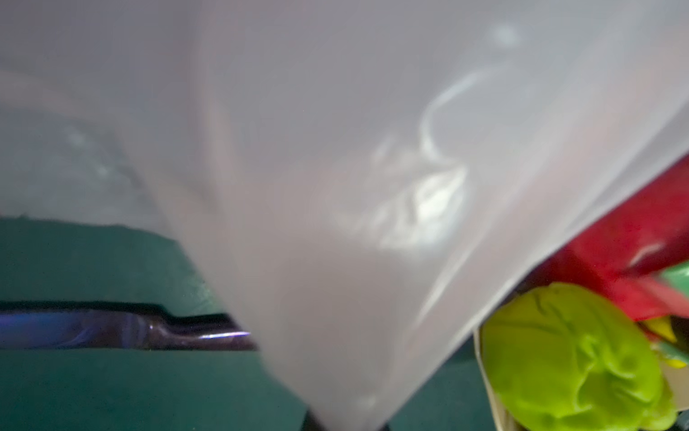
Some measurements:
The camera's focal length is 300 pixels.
Of point <130, 420> and point <118, 227>, the more distant from the viewpoint is point <130, 420>.
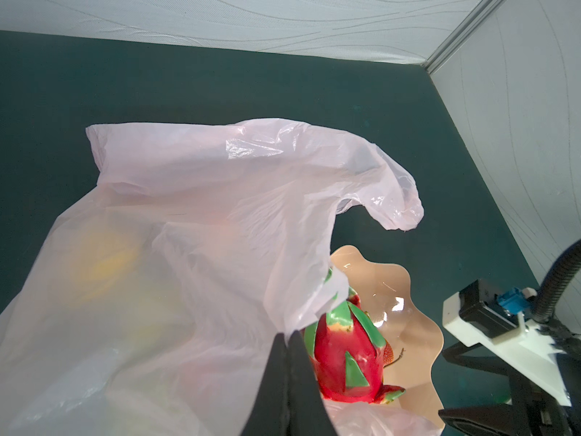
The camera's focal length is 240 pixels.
Of point <450, 173> and point <280, 380>, the more distant from the viewpoint is point <450, 173>.
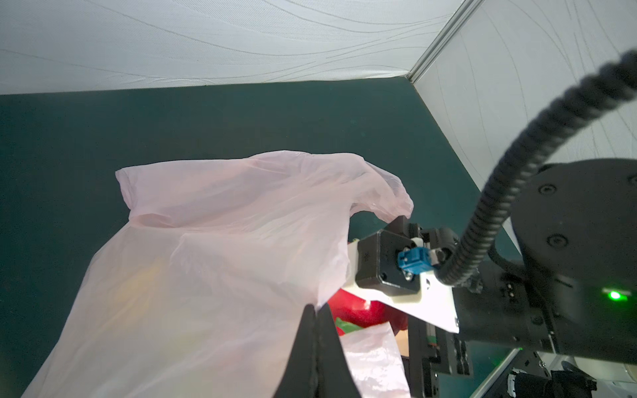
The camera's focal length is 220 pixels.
Of point <440, 300> and point <71, 310>, the more distant from the viewpoint is point <71, 310>.
